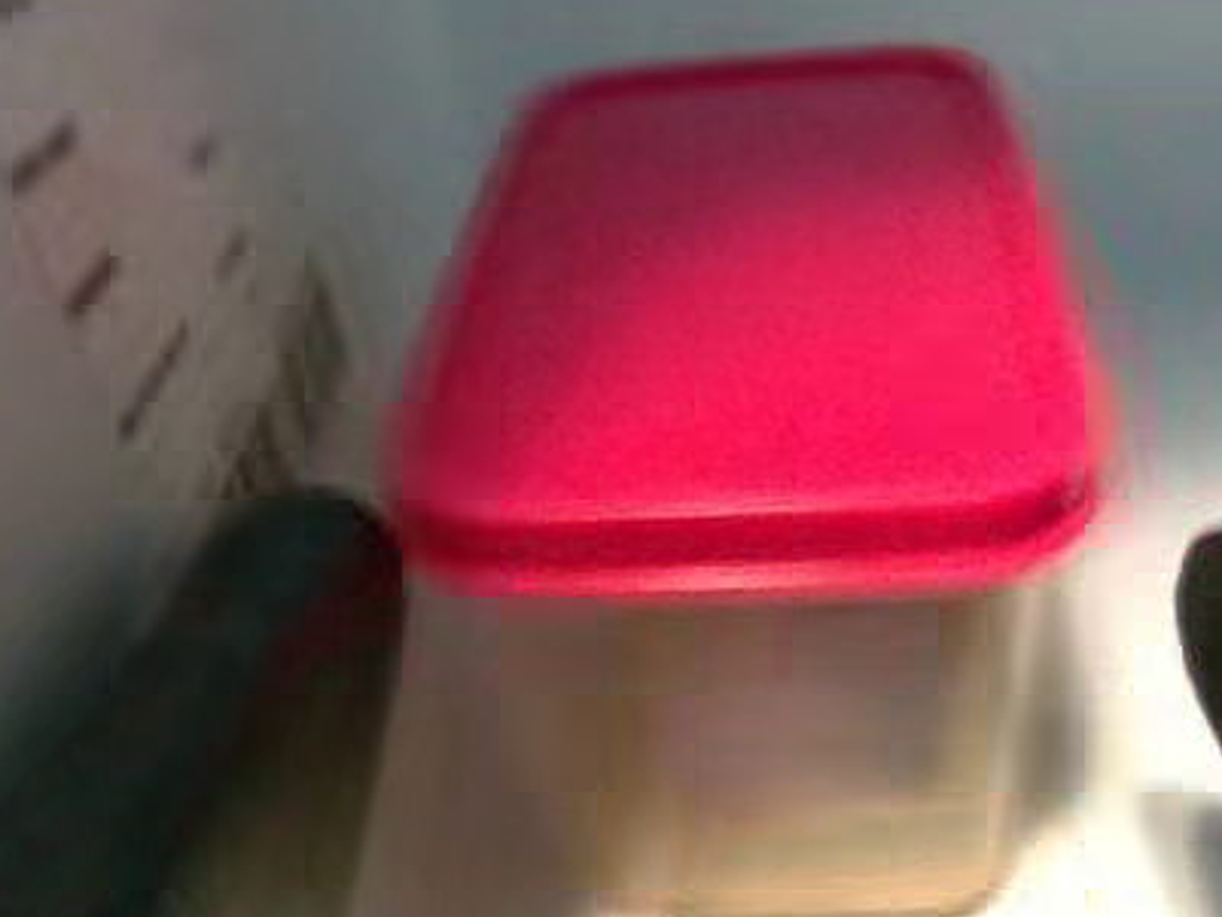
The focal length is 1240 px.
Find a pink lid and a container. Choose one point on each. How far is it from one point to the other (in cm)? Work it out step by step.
Pink lid: pixel (751, 345), depth ~ 9.8 cm
Container: pixel (745, 458), depth ~ 8.9 cm
Difference across the image ~ 0.9 cm
Depth difference = 9.8 - 8.9 = 0.9 cm
Straight-line distance = sqrt(difference across the image**2 + depth difference**2) = sqrt(0.9**2 + 0.9**2) = 1.3 cm
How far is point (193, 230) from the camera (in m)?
0.11
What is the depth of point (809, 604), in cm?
9.3
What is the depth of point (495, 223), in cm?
11.8
